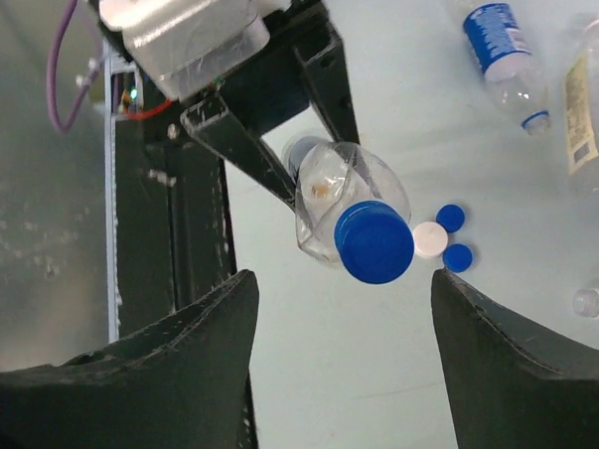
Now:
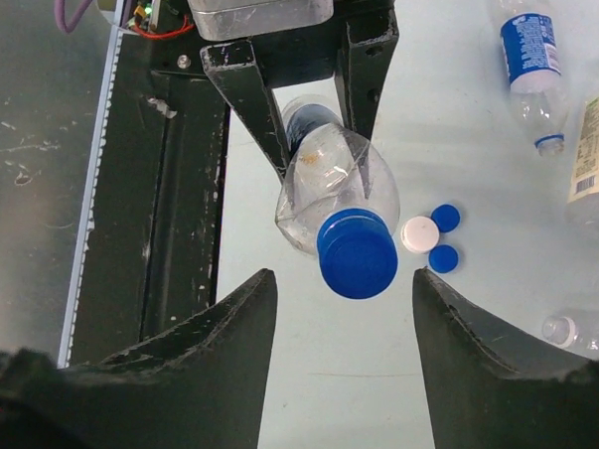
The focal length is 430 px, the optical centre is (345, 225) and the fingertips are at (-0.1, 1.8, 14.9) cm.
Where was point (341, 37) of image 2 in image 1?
[295, 62]
